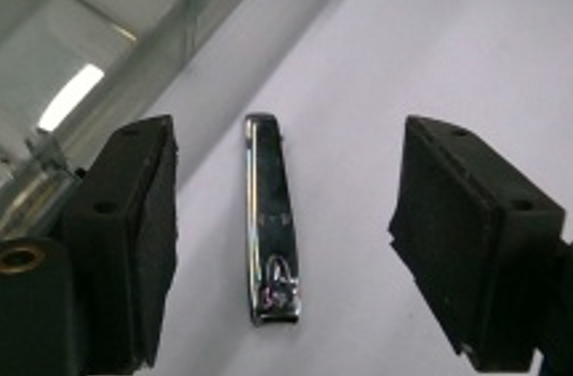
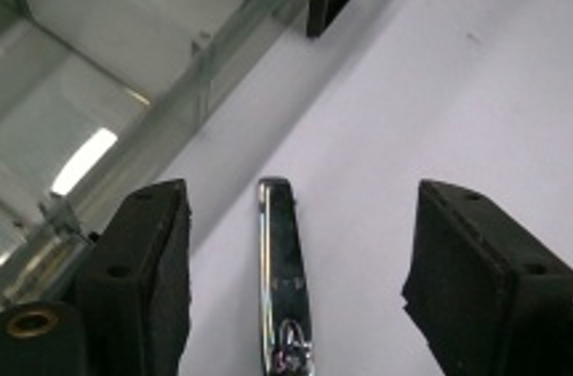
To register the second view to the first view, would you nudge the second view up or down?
Up.
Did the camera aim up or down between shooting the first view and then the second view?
Up.
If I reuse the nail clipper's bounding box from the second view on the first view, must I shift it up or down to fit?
Up.
